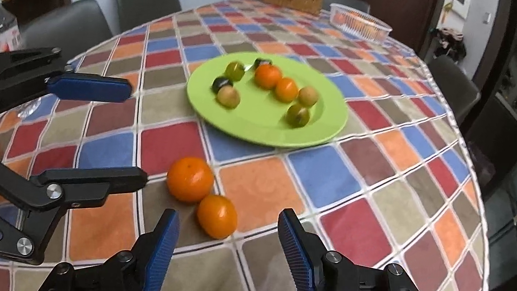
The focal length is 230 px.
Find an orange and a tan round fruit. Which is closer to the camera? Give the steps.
Orange: at (189, 176), depth ≈ 17.5 cm
Tan round fruit: at (228, 95), depth ≈ 25.9 cm
Comparison: 17.5 < 25.9
Answer: orange
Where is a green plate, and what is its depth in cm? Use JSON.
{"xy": [256, 120], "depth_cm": 26.4}
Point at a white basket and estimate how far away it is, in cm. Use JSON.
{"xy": [353, 21], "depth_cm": 61.6}
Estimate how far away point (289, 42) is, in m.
0.472
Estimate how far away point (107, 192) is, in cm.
9.5
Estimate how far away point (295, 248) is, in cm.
9.5
